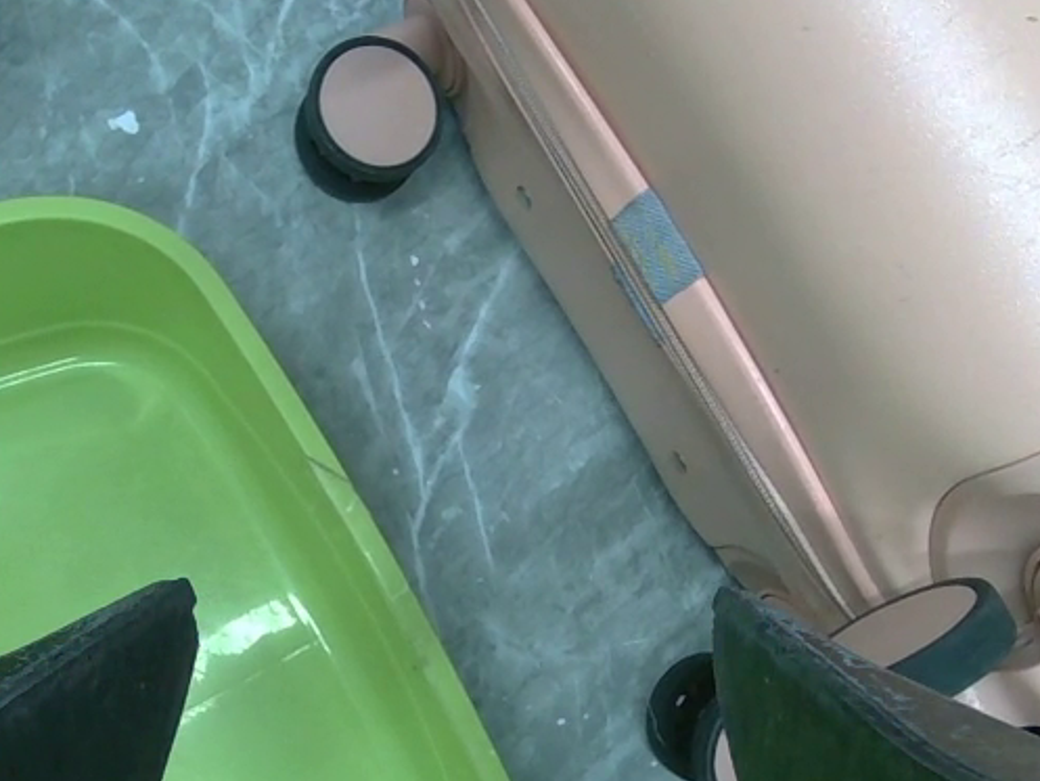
Question: Using column numbers that increase to the right, is the column of the wheel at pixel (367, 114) the bigger number compared with the luggage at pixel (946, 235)?
Answer: no

Question: Which should a helper touch first if told to work through the objects from left to right in this photo, the luggage or the wheel?
Answer: the wheel

Question: Reading the picture downward from its upper edge, which comes last, the wheel or the luggage?
Answer: the luggage

Question: Subtracting the camera distance of the wheel from that of the luggage, is the result positive or negative?
Answer: negative

